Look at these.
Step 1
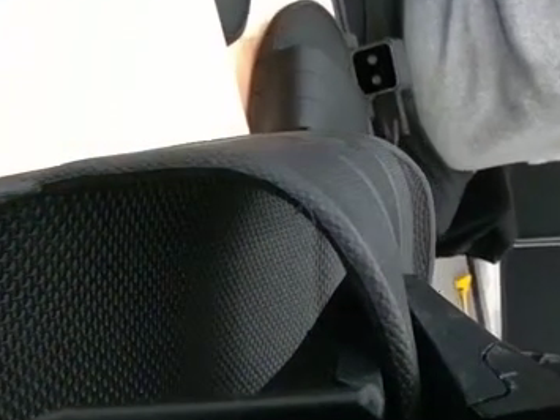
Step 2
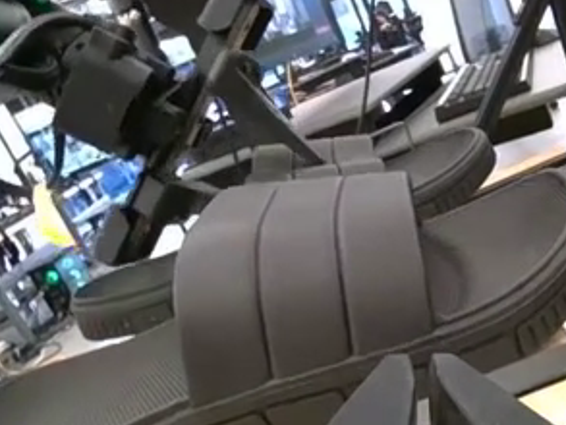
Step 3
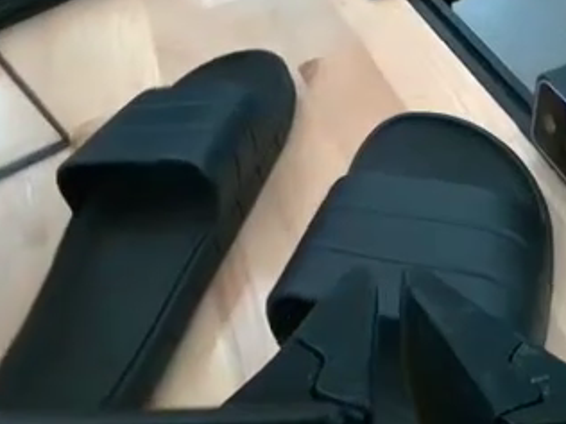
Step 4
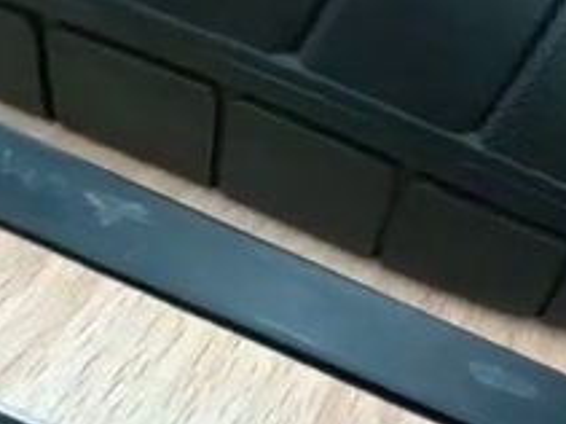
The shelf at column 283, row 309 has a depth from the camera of 8.2 cm.
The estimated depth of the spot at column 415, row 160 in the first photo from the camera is 81.1 cm.
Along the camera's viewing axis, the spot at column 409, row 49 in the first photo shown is 80.7 cm out.
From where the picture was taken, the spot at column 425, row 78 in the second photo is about 141.3 cm away.
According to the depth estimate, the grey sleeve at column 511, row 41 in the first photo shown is 70.4 cm from the camera.
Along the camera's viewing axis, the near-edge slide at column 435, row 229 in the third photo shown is 21.5 cm out.
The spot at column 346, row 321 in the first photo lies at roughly 8.0 cm from the camera.
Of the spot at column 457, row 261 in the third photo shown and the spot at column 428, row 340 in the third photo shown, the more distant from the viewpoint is the spot at column 457, row 261 in the third photo shown.
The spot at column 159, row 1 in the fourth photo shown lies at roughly 13.2 cm from the camera.
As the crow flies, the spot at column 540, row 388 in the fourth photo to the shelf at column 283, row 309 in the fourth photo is 2.5 cm.
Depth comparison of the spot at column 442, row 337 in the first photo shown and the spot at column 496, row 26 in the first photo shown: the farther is the spot at column 496, row 26 in the first photo shown.
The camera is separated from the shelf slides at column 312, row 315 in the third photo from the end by 17.6 cm.
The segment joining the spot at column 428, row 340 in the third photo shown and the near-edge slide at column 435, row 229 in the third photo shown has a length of 13.8 cm.
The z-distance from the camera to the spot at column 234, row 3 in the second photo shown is 36.7 cm.
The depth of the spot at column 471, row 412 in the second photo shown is 7.6 cm.
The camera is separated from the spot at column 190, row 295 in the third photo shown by 29.4 cm.
